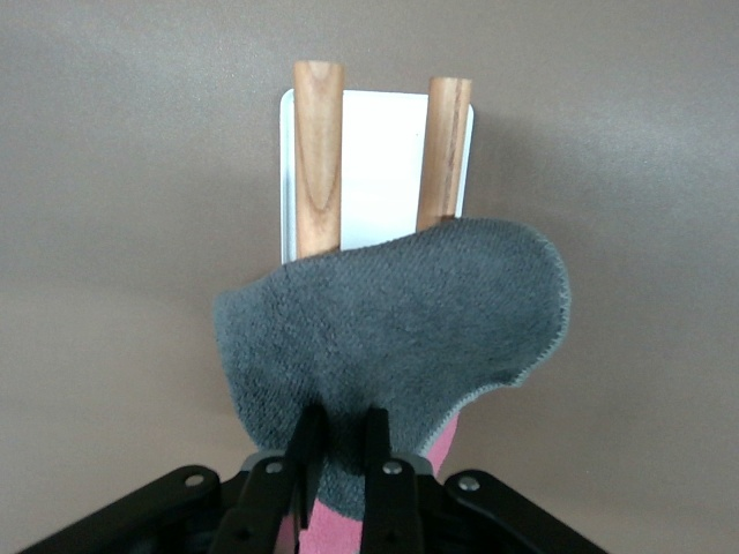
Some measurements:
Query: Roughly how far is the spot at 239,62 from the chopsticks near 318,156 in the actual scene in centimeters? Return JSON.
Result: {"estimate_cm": 14.9}
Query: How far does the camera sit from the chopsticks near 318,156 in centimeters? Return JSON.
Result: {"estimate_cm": 13.2}
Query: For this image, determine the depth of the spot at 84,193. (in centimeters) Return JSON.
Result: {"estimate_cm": 26.6}
